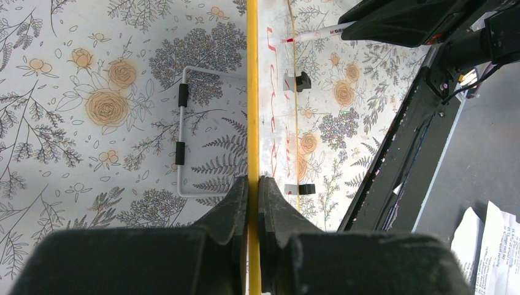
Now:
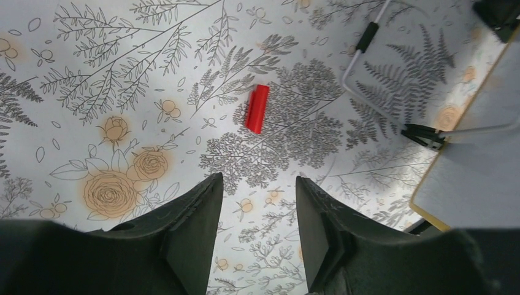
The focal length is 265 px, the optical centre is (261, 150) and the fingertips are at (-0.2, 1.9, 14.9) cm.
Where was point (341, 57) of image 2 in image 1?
[169, 176]
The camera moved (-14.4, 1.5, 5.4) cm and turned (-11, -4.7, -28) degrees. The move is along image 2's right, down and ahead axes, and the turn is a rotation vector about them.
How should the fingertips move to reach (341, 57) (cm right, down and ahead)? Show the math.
Match in image 1: (169, 176)
Lens distortion: small
With the camera's turn undone = (169, 176) rotated by (11, 4.7, 28) degrees = (202, 86)
Disparity in x = 202 − 341 = -139 px
Pixels from centre = 202 − 261 = -59 px
Depth = (focal length × move right − pixels from centre × move ahead) / disparity = (265 × (-14.4) − (-59) × 5.4) / (-139) = (-3816 − (-318.6)) / (-139) = -3497.4 / (-139) = 25.2 cm
Right of the camera = (x − centre x) × depth / focal length = (341 − 261) × 25.2 / 265 = 7.6 cm
Down from the camera = (y − centre y) × depth / focal length = (57 − 150) × 25.2 / 265 = -8.8 cm
Offset = (right, down, depth) − fingertips = (7.6, -8.8, 25.2) − (-0.2, 1.9, 14.9) = (7.8, -10.7, 10.3) cm
Between the fingers? no
